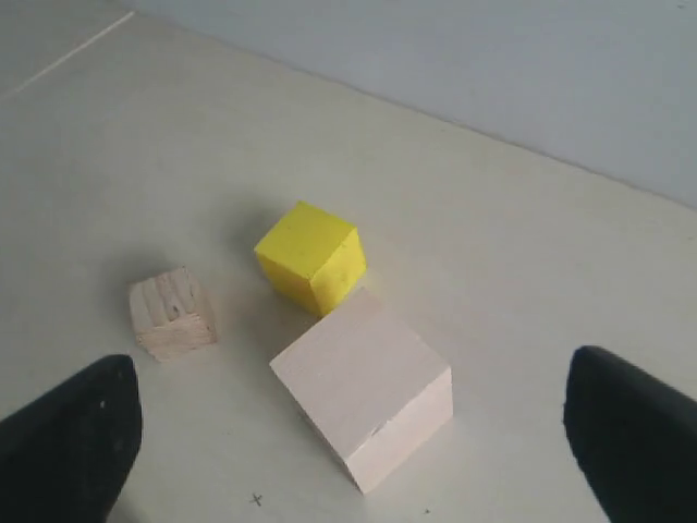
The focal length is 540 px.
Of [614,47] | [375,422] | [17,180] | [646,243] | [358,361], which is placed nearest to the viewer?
[375,422]

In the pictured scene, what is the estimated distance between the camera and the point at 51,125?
2.195 ft

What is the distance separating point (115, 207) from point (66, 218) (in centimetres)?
5.2

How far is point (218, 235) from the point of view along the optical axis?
51.4 centimetres

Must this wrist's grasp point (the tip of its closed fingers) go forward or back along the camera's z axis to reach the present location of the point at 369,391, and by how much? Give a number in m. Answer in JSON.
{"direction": "forward", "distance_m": 0.195}

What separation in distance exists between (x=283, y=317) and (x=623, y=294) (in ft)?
0.875

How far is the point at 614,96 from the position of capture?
42.1cm

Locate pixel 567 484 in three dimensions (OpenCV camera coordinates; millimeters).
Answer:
(138, 153, 339)

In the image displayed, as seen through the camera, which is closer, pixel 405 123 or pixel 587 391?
pixel 587 391

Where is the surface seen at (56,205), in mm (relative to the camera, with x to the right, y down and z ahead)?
(-311, -36, 578)

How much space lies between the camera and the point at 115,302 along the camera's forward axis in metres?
0.485

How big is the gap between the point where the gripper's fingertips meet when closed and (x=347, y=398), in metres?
0.203

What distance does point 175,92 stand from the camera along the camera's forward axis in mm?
670

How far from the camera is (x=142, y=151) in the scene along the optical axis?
0.610 metres

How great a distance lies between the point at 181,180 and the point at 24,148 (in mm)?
229

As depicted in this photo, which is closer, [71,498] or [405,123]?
[71,498]

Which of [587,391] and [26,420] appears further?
[587,391]

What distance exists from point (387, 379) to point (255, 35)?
0.540 metres

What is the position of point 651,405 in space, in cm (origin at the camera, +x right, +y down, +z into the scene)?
(5.1, 2.8, 9.0)

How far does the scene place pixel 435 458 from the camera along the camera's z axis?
361 mm

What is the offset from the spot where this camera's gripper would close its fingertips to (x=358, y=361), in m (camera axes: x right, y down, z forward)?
(0.006, 0.041, 0.207)

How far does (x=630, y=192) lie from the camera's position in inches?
18.55

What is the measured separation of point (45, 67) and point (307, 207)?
0.550m

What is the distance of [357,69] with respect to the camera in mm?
613

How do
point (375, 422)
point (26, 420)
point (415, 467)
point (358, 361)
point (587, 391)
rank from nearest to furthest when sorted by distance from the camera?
point (26, 420) < point (587, 391) < point (375, 422) < point (358, 361) < point (415, 467)

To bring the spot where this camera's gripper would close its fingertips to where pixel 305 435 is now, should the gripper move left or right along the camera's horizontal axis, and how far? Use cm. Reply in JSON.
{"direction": "left", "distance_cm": 3.1}

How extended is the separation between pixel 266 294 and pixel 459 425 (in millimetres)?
191
